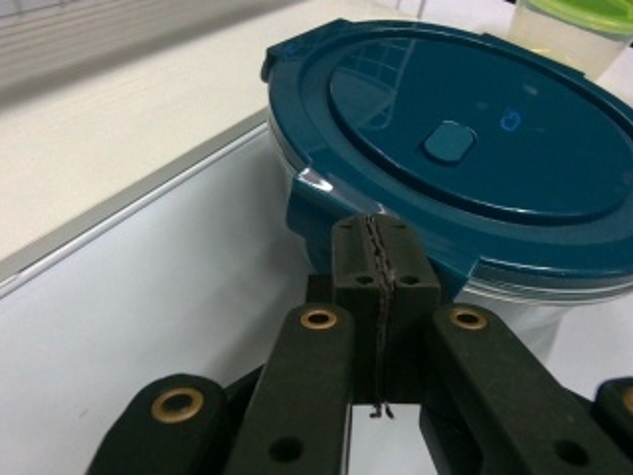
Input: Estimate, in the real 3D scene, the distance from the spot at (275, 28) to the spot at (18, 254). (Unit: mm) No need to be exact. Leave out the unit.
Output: 221
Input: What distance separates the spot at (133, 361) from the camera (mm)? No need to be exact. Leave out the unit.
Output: 143
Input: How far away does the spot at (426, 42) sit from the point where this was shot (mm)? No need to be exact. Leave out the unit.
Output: 191
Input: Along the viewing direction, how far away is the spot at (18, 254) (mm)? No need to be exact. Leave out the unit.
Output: 150
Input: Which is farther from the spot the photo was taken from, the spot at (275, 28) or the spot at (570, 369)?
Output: spot at (275, 28)
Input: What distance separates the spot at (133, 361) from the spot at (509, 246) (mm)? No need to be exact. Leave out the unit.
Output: 121
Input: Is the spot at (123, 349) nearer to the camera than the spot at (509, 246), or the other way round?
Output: spot at (509, 246)
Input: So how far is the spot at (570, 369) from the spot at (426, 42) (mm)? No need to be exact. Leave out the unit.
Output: 150
